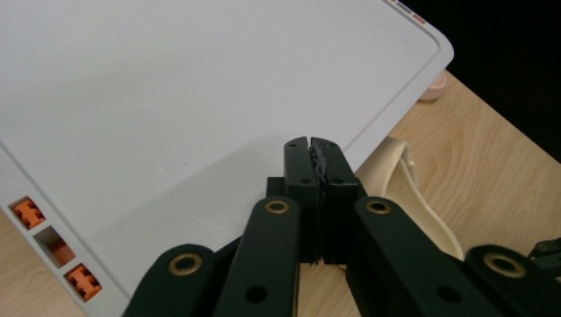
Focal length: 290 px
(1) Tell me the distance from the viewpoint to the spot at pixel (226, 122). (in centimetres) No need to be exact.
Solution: Around 12 centimetres.
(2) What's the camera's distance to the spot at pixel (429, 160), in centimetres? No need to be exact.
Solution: 38 centimetres or so.
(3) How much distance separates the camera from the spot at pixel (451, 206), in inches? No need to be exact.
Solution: Depth: 14 inches.
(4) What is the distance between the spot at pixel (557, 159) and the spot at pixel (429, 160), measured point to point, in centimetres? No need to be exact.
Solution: 32 centimetres or so.
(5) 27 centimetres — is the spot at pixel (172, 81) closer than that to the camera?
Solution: yes
